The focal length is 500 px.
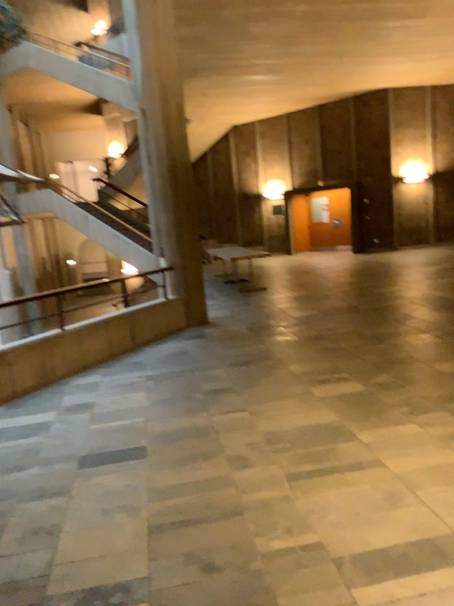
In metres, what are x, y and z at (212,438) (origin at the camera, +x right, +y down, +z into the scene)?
(-0.11, 0.96, 3.51)

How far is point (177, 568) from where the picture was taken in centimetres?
224

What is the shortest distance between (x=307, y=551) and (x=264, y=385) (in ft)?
7.13

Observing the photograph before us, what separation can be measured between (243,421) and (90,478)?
3.85ft

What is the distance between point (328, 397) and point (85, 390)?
91.6 inches

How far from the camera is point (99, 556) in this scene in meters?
2.38

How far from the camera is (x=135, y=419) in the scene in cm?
399

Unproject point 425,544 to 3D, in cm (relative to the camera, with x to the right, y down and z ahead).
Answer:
(89, 109, 225)

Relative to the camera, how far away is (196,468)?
3.10 m

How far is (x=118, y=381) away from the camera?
499 centimetres

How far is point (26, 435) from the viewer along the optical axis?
3838mm

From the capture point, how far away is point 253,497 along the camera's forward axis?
8.96 feet

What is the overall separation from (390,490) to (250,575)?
3.13ft

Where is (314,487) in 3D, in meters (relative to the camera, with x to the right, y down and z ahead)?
(0.48, 1.03, 2.77)

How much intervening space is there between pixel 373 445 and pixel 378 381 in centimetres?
115

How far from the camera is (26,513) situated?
279 cm

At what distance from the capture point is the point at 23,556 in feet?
7.97
